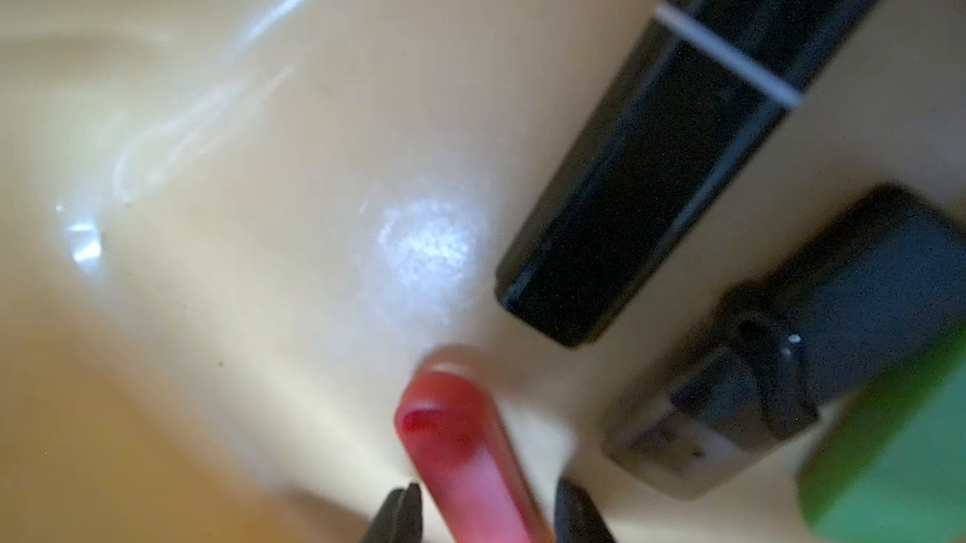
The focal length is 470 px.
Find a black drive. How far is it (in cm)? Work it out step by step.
Pixel: (694, 129)
Endpoints: (632, 50), (764, 142)
Apparent size = √((764 − 632)² + (142 − 50)²) = 161 px
Physical size ≈ 1.8 cm
Depth = focal length × physical size ÷ apparent size = 470 × 1.8 ÷ 161 = 5.3 cm
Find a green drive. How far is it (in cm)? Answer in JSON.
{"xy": [962, 419], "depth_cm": 6.3}
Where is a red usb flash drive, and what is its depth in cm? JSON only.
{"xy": [474, 492], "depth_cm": 8.5}
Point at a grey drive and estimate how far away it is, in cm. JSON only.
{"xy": [801, 348], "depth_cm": 6.4}
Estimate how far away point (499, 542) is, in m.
0.090
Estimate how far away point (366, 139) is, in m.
0.067
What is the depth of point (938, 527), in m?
0.072
